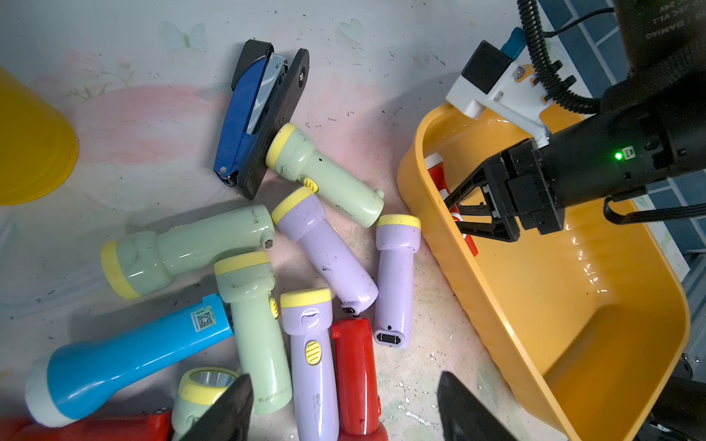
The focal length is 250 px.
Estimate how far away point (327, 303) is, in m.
0.214
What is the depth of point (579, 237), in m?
0.352
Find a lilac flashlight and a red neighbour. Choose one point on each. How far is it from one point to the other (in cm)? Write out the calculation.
Lilac flashlight: pixel (313, 362), depth ~ 20.3 cm
Red neighbour: pixel (357, 374), depth ~ 21.6 cm
Gap in the image plane ~ 4.0 cm
Depth gap = 21.6 - 20.3 = 1.3 cm
Distance = sqrt(gap in the image plane**2 + depth gap**2) = sqrt(4.0**2 + 1.3**2) = 4.2 cm
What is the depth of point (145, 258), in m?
0.181
